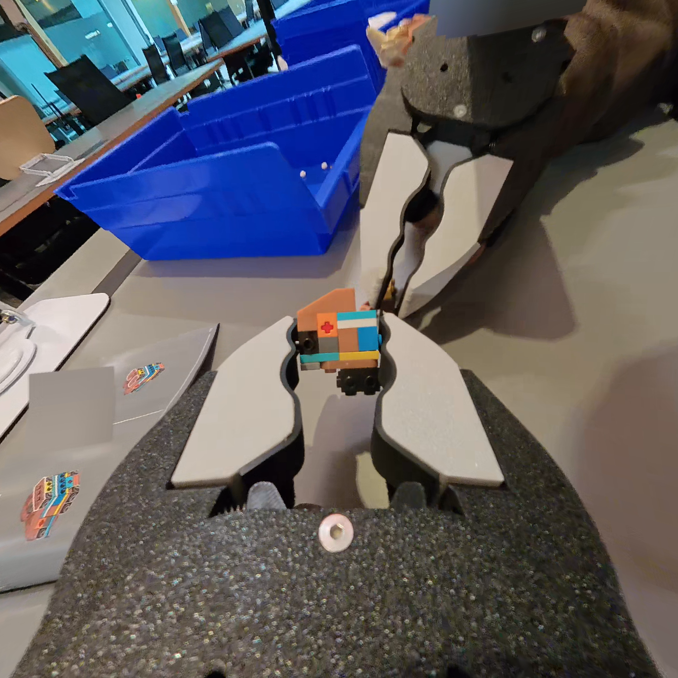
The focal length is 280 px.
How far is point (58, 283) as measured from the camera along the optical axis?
416 millimetres

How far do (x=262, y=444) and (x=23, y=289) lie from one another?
2.11 metres

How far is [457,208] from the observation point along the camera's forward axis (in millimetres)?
145

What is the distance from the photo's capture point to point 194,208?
260 mm

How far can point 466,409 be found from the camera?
0.258 feet

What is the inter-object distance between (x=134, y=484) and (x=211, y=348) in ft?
0.64

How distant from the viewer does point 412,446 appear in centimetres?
6.9

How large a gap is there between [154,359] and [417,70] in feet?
0.89

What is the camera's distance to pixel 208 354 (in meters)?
0.24

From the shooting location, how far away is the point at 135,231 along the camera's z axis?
1.050 feet

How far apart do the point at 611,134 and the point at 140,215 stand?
17.68 inches

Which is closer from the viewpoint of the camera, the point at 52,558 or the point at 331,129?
the point at 52,558

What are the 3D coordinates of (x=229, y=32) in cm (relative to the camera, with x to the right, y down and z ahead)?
(-140.1, -392.8, 364.8)

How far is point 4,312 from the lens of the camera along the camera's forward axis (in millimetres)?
328

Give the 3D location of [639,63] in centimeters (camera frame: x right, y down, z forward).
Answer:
(20.9, -19.1, 19.7)

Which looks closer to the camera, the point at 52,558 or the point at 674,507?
the point at 674,507

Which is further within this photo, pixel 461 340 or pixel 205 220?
pixel 205 220

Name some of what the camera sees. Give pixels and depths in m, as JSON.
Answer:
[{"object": "half-built lego model", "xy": [339, 339], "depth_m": 0.114}, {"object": "grey instruction sheet", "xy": [165, 374], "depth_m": 0.222}, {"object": "blue bin", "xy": [220, 205], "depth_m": 0.249}, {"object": "grey desk", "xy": [550, 367], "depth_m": 0.155}, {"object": "white board", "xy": [55, 330], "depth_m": 0.329}, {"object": "dark stub", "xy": [357, 381], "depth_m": 0.114}]
